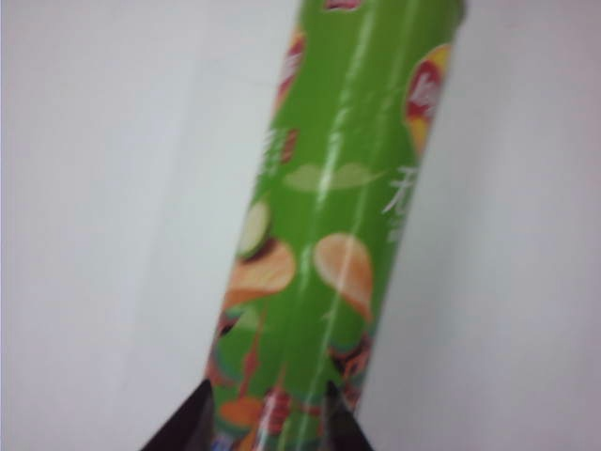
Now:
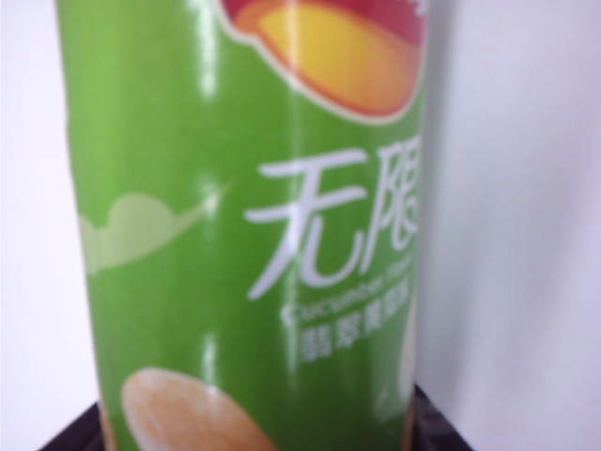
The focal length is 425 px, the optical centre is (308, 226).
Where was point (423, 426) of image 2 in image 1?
on the gripper
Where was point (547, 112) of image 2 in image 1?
hidden
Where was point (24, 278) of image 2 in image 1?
out of view
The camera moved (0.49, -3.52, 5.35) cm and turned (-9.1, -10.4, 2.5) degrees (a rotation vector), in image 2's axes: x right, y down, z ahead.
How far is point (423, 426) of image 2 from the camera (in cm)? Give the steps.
Match in image 1: it moves with the camera, so can't triangulate
Estimated depth ≈ 8.2 cm
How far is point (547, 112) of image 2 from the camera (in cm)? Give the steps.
Match in image 1: hidden, so can't triangulate
Estimated depth ≈ 14.8 cm
